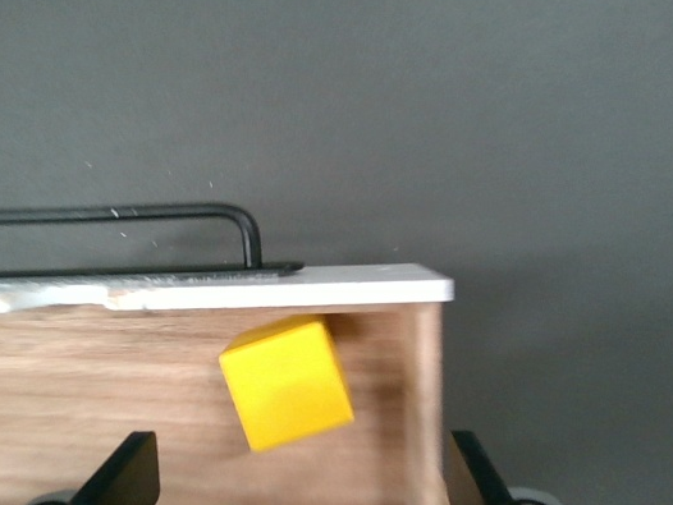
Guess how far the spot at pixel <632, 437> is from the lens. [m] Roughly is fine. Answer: 0.40 m.
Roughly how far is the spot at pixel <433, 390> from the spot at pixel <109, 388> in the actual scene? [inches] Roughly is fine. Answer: 7 in.
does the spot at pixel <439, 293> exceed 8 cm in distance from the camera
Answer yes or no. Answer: Yes.
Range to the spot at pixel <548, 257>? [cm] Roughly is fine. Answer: 39 cm.
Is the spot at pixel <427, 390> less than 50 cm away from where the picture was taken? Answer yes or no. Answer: Yes.
